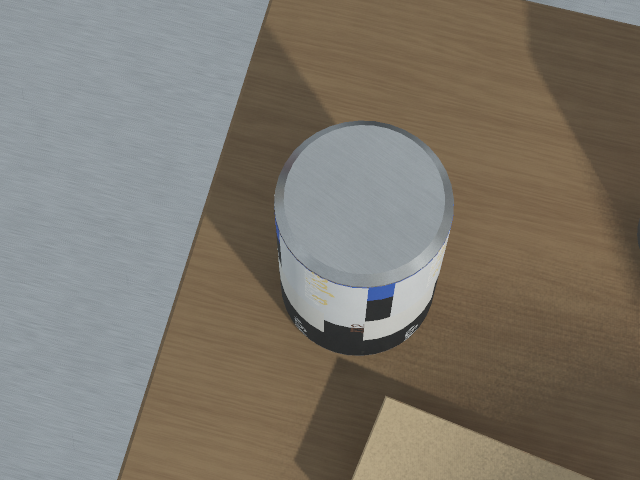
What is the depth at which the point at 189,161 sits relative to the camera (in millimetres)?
1605

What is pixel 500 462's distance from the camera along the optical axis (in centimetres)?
58.7

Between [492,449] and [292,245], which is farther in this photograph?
[492,449]

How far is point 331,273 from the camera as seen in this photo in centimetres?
53.9

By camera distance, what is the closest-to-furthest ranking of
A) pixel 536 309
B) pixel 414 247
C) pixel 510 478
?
pixel 414 247 < pixel 510 478 < pixel 536 309

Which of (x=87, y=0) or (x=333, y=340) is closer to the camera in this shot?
(x=333, y=340)

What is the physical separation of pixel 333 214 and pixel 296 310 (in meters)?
0.082

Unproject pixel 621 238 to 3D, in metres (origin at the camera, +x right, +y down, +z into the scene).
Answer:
(0.148, -0.001, 0.660)

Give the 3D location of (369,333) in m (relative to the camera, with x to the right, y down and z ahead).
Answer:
(0.022, 0.042, 0.601)

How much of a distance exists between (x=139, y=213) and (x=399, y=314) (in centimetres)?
102.7

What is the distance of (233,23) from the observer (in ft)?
5.482

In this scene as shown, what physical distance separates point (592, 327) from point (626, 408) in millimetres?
42

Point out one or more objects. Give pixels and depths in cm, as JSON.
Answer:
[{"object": "can", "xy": [361, 235], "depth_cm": 54.3}]

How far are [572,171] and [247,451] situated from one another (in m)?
0.214

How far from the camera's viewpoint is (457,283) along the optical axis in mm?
652

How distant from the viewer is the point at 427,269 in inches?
21.72

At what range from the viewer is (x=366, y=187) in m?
0.550

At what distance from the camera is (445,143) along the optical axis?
26.70 inches
